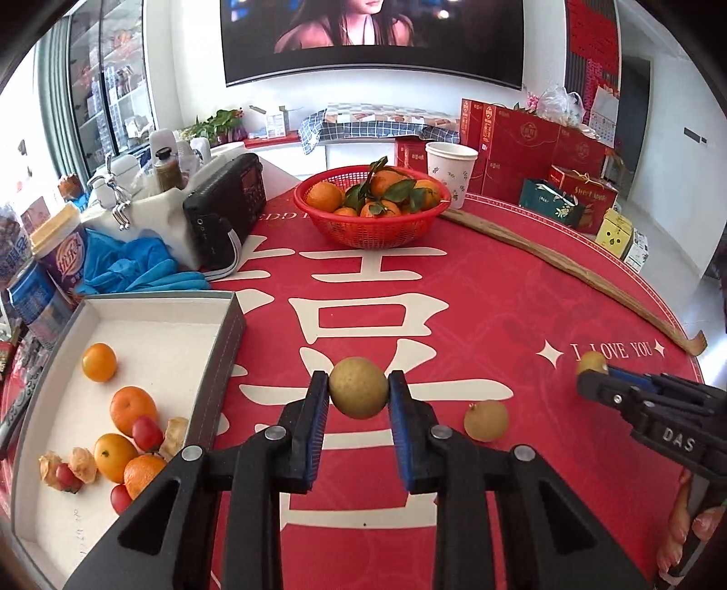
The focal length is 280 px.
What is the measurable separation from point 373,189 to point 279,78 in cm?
169.3

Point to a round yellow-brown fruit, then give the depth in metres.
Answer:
[358, 393], 0.104 metres

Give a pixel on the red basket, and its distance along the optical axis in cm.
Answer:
(373,227), 23.9 cm

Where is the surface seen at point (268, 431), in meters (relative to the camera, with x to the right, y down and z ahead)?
(-0.027, 0.038, 0.078)

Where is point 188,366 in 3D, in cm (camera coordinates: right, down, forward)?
(-12.8, 4.3, 18.3)

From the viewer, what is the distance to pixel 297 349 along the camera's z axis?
198 mm

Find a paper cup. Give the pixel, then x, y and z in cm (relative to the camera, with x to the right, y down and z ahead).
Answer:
(451, 173), at (12.1, -17.5, 31.0)

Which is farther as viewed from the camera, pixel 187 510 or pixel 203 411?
pixel 203 411

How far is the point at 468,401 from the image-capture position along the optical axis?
165 mm

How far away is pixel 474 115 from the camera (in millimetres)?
1048

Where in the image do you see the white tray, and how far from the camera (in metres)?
(218, 345), 0.162 metres

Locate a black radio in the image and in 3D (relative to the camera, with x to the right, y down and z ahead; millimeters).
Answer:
(227, 209), at (-129, -102, 247)

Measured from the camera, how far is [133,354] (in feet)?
0.612

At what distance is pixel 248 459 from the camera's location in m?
0.065

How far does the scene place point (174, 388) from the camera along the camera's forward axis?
169 mm

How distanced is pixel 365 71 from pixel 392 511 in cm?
188.3

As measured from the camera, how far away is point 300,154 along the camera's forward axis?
136.0 cm

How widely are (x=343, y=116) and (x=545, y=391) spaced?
58.23 inches

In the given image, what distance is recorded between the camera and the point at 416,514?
0.118m

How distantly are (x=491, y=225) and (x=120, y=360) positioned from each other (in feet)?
1.401

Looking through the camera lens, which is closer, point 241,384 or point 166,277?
point 241,384

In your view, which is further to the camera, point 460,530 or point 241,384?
point 241,384
